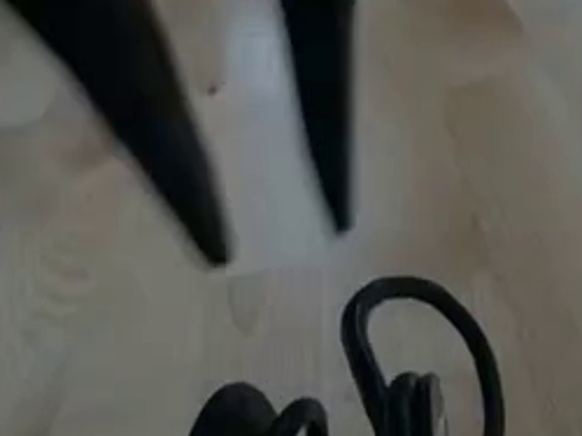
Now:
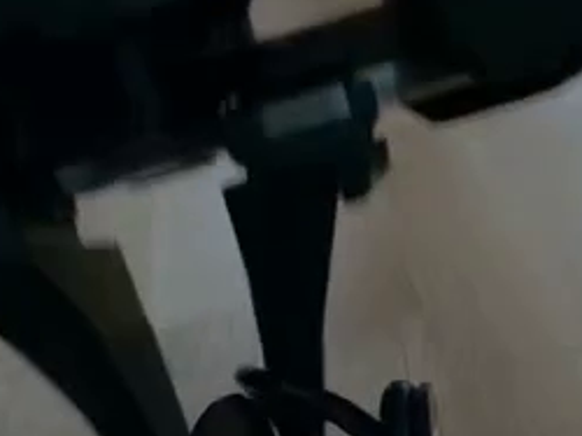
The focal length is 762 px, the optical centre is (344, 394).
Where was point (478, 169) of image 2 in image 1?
[555, 121]
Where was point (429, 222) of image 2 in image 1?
[501, 176]
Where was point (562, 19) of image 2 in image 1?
moved
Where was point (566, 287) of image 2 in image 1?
out of view
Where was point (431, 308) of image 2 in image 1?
[501, 266]
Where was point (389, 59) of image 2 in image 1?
moved
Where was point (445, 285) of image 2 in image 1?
[517, 242]
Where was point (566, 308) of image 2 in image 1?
out of view
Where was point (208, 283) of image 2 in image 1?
[271, 232]
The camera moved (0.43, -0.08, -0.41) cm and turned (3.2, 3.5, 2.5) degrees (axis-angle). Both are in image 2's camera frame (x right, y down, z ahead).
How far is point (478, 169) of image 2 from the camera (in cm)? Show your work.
Match in image 1: (555, 121)
Lens distortion: small
Corrected for the turn = (555, 121) rotated by (-3.2, -3.5, -2.5) degrees = (492, 164)
Parallax in x = 492 - 478 = 14 px
Pixels from centre = 492 - 344 = 148 px
Depth = (focal length × move right - pixels from centre × move ahead) / parallax = (762 × 0.43 - 148 × (-0.41)) / 14 = (327.66 - (-60.68)) / 14 = 388.34 / 14 = 27.7 cm
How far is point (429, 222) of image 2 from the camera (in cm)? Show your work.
Match in image 1: (501, 176)
Lens distortion: small
Corrected for the turn = (501, 176) rotated by (-3.2, -3.5, -2.5) degrees = (443, 218)
Parallax in x = 443 - 429 = 14 px
Pixels from centre = 443 - 344 = 99 px
Depth = (focal length × move right - pixels from centre × move ahead) / parallax = (762 × 0.43 - 99 × (-0.41)) / 14 = (327.66 - (-40.59)) / 14 = 368.25 / 14 = 26.3 cm
